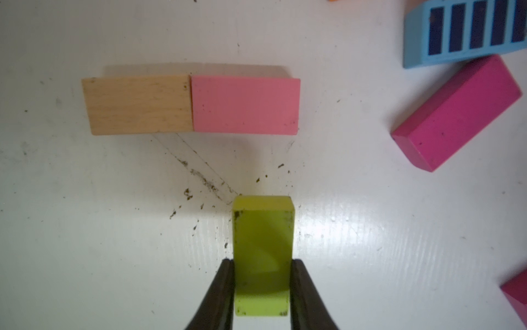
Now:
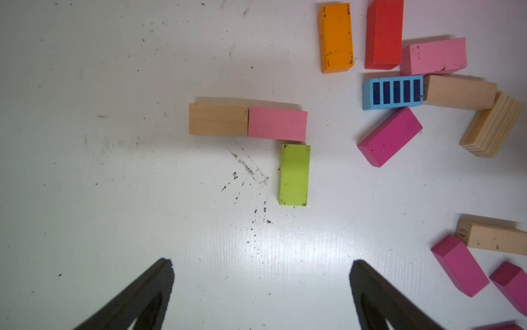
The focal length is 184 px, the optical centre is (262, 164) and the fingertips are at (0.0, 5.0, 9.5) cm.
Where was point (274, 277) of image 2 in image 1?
out of view
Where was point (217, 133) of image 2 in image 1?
[141, 130]
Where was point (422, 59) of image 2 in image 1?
out of view
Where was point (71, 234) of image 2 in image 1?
out of view
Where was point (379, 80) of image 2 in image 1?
[444, 3]
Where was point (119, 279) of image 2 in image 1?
out of view
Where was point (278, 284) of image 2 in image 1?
out of view
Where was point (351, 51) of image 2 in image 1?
out of view
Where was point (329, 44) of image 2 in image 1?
out of view
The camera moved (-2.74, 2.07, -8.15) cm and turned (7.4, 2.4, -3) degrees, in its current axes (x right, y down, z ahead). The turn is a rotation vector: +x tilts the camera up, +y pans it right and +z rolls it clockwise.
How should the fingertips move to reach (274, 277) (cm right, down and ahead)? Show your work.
Same point in image 1: out of view, so can't triangulate
Depth: about 21.1 cm
Right of the camera: about 1.3 cm
Down from the camera: about 12.1 cm
Offset = (right, down, depth) - fingertips = (1.3, 12.1, 21.1) - (0.0, 5.0, 9.5) = (1.3, 7.1, 11.6) cm
Between the fingers? no
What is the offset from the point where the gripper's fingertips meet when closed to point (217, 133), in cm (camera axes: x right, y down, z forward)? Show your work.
Same point in image 1: (141, 130)
Lens distortion: small
Without the rotation = (141, 130) rotated by (-7.4, -2.4, 3) degrees = (133, 147)
Disparity in x = 133 - 217 = -84 px
Pixels from centre = 133 - 262 = -129 px
Depth = (focal length * move right - pixels from centre * move ahead) / disparity = (184 * (-2.74) - (-129) * (-8.15)) / (-84) = (-504.16 - 1051.35) / (-84) = -1555.51 / (-84) = 18.5 cm
Right of the camera: about -4.6 cm
Down from the camera: about -2.9 cm
Offset = (right, down, depth) - fingertips = (-4.6, -2.9, 18.5) - (0.0, 5.0, 9.5) = (-4.6, -7.9, 9.0) cm
Between the fingers? no
